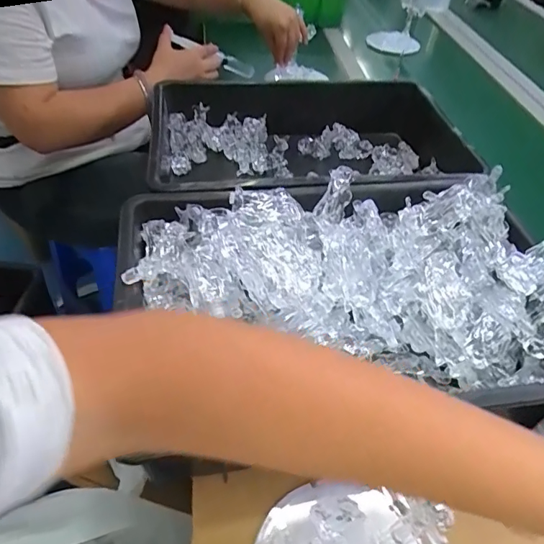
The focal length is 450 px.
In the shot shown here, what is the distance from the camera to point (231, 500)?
34.3cm

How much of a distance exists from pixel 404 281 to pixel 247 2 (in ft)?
1.697

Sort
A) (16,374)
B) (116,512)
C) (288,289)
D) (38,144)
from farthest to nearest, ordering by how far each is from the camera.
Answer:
(38,144) > (116,512) > (288,289) > (16,374)

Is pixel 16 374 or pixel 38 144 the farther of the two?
pixel 38 144

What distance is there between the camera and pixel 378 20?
4.095 feet

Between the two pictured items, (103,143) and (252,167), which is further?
(103,143)

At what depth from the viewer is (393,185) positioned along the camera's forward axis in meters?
0.496

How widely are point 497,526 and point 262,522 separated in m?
0.181

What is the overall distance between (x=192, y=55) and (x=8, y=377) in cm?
59.8

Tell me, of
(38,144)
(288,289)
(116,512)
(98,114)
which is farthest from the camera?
(38,144)

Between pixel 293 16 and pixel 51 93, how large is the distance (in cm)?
39.2

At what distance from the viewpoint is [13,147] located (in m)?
0.739

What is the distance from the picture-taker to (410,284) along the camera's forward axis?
427mm

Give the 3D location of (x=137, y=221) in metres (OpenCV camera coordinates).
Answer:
(-0.133, -0.050, 0.441)

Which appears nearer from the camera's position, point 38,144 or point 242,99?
point 242,99

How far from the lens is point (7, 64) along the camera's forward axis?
0.677 metres

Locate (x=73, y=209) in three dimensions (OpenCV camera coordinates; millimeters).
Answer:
(-411, -131, 927)

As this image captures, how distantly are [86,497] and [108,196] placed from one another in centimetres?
55.4

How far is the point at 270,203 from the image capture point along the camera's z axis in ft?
1.431

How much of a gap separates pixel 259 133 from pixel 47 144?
1.315 feet

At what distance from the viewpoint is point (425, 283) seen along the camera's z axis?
1.399ft

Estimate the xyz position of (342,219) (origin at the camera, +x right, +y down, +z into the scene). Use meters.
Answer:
(0.071, -0.053, 0.455)

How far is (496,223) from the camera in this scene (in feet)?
1.447
